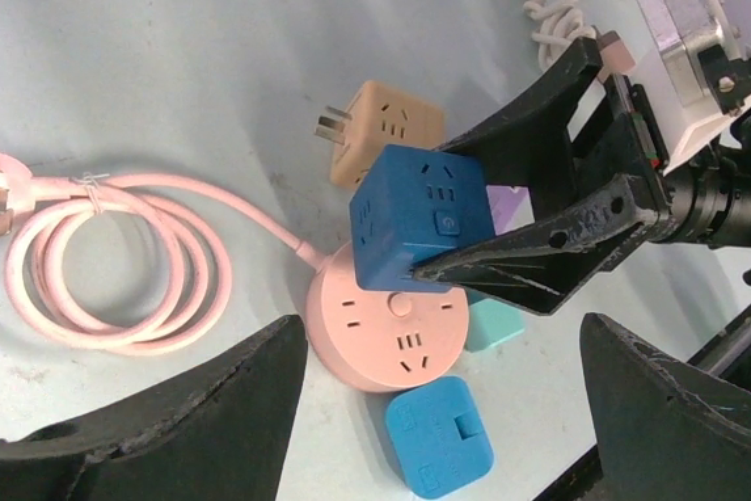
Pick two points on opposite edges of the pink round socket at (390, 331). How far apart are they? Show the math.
Real size ≈ 9.9 cm
Edges: (307, 298), (456, 358)
Apparent size = √((456 - 307)² + (358 - 298)²) = 161 px
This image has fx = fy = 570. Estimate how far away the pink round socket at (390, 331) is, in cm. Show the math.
Distance = focal length · real size / apparent size = 570 · 9.9 / 161 = 35.0 cm
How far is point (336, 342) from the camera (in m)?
0.318
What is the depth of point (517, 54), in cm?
52.9
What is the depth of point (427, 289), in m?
0.309
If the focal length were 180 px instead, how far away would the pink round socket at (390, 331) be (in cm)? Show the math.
Distance = focal length · real size / apparent size = 180 · 9.9 / 161 = 11.1 cm
